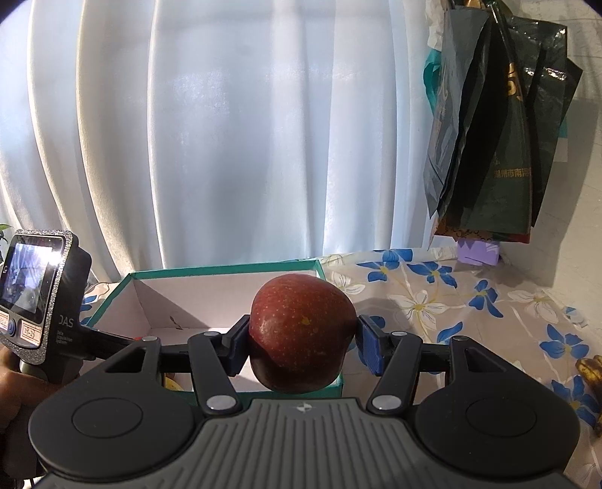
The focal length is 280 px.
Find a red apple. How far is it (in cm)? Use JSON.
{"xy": [302, 333], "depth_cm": 10.8}
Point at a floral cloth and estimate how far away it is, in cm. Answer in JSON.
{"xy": [470, 301], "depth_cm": 42.0}
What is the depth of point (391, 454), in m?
0.040
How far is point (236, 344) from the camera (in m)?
0.103
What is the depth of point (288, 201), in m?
0.547
